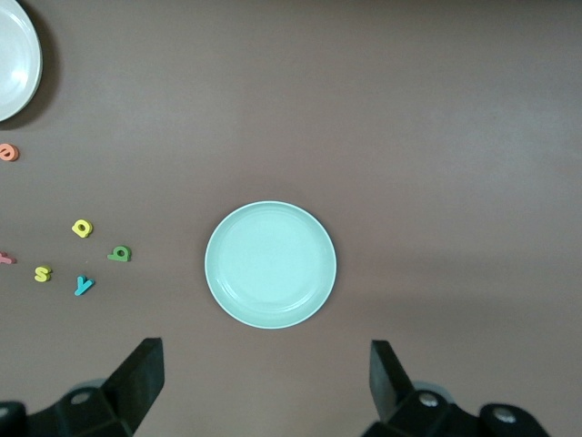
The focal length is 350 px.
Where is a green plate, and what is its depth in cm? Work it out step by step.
Location: (270, 264)
Edges: (205, 265), (336, 265)
Apparent size = 336 - 205 = 131 px
Actual size ~ 20.0 cm
Depth = focal length * actual size / apparent size = 350 * 20.0 / 131 = 53.4 cm
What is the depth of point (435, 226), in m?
0.544
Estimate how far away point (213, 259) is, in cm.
54.0
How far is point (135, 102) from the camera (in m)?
0.526
